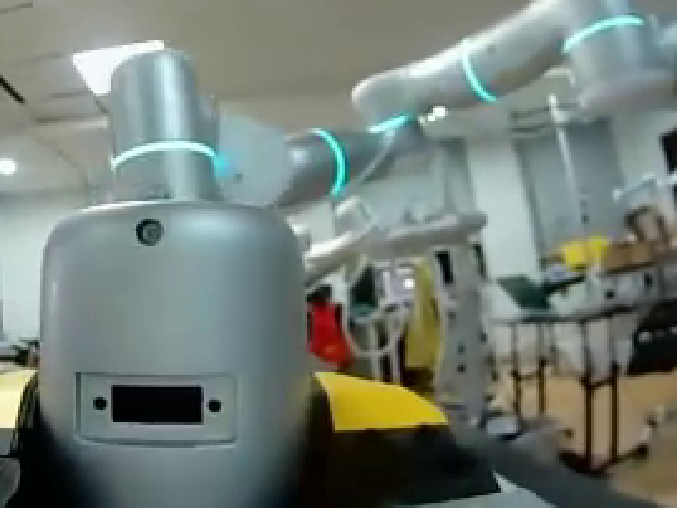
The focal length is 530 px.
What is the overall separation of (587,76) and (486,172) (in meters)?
4.655

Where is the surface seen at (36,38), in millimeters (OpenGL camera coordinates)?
(-1700, 1215, -2508)

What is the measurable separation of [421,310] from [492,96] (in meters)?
4.029

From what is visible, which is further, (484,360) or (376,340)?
(376,340)

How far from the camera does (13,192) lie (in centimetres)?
469.8

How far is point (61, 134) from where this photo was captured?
3.876 meters

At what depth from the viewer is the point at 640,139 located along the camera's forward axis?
513.5 cm

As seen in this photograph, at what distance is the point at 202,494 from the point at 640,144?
6.184 metres

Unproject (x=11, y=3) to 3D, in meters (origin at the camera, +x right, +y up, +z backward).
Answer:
(-1.632, 1.261, -2.116)

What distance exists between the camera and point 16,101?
10.418 ft

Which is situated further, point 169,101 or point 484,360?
point 484,360

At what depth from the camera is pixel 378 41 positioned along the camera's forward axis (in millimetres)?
3499

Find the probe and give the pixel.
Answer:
[174, 333]

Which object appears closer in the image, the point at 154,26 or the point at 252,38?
the point at 154,26

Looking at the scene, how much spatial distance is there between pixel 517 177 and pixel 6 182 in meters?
5.133

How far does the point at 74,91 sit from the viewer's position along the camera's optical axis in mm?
3264

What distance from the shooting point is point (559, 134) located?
4709 millimetres

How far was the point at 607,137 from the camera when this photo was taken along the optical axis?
510.4 cm
